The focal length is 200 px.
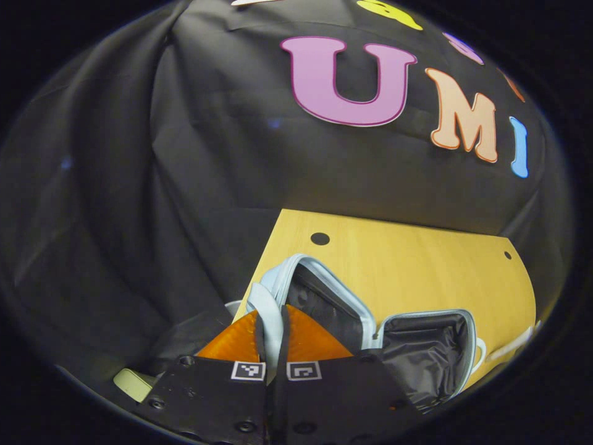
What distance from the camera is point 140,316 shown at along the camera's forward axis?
44.7 cm

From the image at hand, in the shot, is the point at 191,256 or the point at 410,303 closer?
the point at 410,303

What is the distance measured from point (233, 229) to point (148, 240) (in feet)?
1.007

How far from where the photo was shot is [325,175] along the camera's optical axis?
550 mm

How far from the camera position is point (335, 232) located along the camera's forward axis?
57.6cm

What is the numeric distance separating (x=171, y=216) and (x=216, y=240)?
0.693ft

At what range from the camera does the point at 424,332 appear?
27.3 centimetres

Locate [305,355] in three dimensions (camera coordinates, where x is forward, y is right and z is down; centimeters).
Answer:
(7.4, 0.6, 7.1)

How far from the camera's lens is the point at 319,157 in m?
0.513

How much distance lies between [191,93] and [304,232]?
584 mm

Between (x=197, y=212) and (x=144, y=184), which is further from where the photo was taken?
(x=197, y=212)

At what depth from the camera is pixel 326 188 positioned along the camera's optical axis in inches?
22.76

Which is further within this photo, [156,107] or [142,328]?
[142,328]

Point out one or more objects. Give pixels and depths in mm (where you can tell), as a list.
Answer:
- white skin care tube (521, 340)
- wooden table (408, 259): 485 mm

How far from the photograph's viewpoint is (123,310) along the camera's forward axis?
37.8cm

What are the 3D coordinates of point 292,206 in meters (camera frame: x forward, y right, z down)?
(0.647, -0.013, -0.059)

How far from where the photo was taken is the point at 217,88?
387 mm

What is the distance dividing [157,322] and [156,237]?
391 mm
